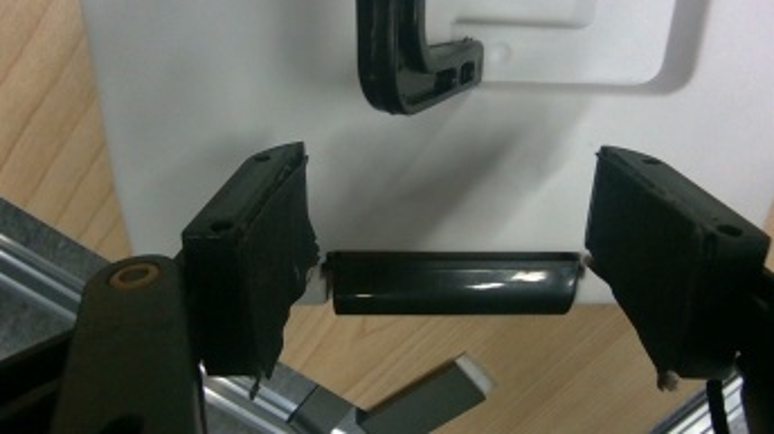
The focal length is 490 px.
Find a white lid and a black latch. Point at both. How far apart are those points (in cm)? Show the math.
White lid: pixel (266, 30), depth ≈ 11.0 cm
Black latch: pixel (453, 284), depth ≈ 13.0 cm
Difference across the image ≈ 7.6 cm
Depth difference = 13.0 - 11.0 = 2.0 cm
Distance = √(difference across the image² + depth difference²) = √(7.6² + 2.0²) = 7.9 cm
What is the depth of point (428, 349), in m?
0.17
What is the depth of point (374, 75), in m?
0.07
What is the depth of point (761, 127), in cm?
12.2
